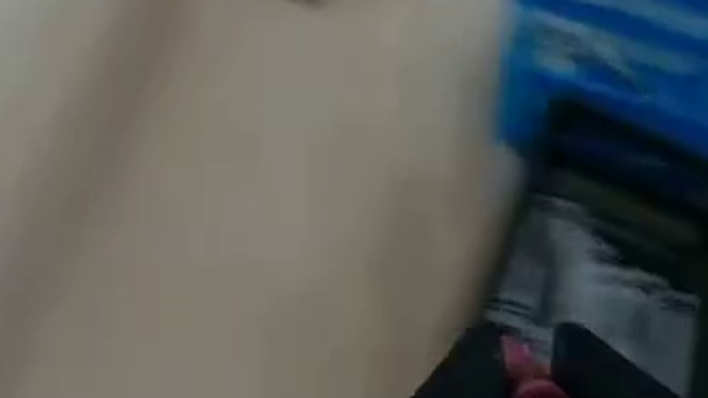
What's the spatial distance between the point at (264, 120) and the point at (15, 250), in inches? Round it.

4

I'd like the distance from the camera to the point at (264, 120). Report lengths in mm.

327

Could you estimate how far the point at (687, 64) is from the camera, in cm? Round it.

39

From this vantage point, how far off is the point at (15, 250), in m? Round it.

0.27

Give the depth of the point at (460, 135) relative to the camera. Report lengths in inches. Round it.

13

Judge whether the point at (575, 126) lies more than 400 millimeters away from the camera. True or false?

false

